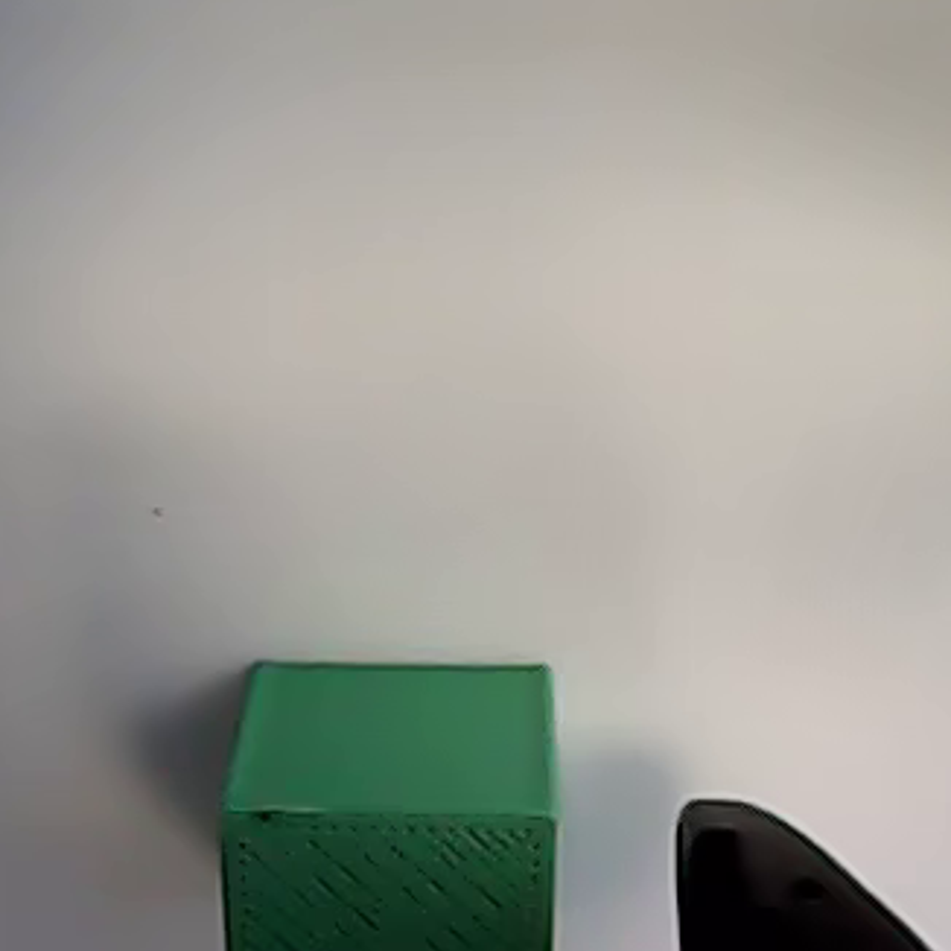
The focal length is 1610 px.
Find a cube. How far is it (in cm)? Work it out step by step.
Location: (392, 870)
Endpoints: (223, 873), (555, 873)
Size in the image = 555 − 223 = 332 px
Real size ≈ 2.1 cm
Distance = focal length × real size ÷ size in the image = 1610 × 2.1 ÷ 332 = 10.2 cm
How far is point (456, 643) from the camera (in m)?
0.120
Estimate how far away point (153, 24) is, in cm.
10.6
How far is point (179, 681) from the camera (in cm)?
12.2
